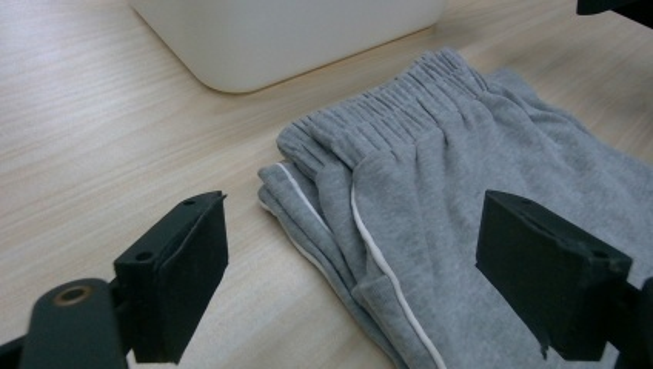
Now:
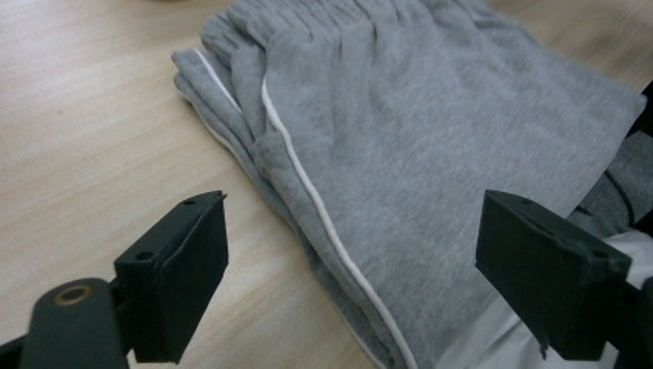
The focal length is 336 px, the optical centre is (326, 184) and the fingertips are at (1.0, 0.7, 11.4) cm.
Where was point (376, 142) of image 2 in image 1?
[462, 262]
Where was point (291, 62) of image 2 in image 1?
[383, 189]
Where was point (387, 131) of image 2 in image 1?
[470, 250]
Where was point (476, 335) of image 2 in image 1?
out of view
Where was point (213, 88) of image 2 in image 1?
[301, 207]
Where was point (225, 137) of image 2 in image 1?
[314, 256]
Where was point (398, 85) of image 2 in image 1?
[471, 194]
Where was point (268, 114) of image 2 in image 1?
[369, 250]
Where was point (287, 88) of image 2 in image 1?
[381, 218]
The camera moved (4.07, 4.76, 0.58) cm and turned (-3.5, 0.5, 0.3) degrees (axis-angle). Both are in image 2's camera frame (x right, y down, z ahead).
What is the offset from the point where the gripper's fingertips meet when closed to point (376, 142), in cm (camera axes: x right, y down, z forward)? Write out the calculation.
In image 1: (462, 262)
Lens distortion: small
Corrected for the turn = (462, 262) rotated by (3.5, -0.5, -0.3) degrees = (457, 240)
Shift in y = 240 - 142 = 98 px
Pixels from centre = 240 - 184 = 56 px
Depth = (focal length * move down - pixels from centre * move ahead) / shift = (336 * 4.76 - 56 * 0.58) / 98 = (1599.36 - 32.48) / 98 = 1566.88 / 98 = 16.0 cm
Right of the camera = (x - centre x) * depth / focal length = (376 - 326) * 16.0 / 336 = 2.4 cm
Down from the camera = (y - centre y) * depth / focal length = (142 - 184) * 16.0 / 336 = -2.0 cm
From the fingertips = (right, down, depth) - fingertips = (2.4, -2.0, 16.0) - (1.0, 0.7, 11.4) = (1.4, -2.7, 4.6) cm
Between the fingers? no
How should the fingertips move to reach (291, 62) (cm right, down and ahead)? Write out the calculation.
In image 1: (383, 189)
Lens distortion: small
Corrected for the turn = (383, 189) rotated by (3.5, -0.5, -0.3) degrees = (380, 168)
Shift in y = 168 - 62 = 106 px
Pixels from centre = 168 - 184 = -16 px
Depth = (focal length * move down - pixels from centre * move ahead) / shift = (336 * 4.76 - (-16) * 0.58) / 106 = (1599.36 - (-9.28)) / 106 = 1608.64 / 106 = 15.2 cm
Right of the camera = (x - centre x) * depth / focal length = (291 - 326) * 15.2 / 336 = -1.6 cm
Down from the camera = (y - centre y) * depth / focal length = (62 - 184) * 15.2 / 336 = -5.5 cm
From the fingertips = (right, down, depth) - fingertips = (-1.6, -5.5, 15.2) - (1.0, 0.7, 11.4) = (-2.6, -6.2, 3.8) cm
Between the fingers? no
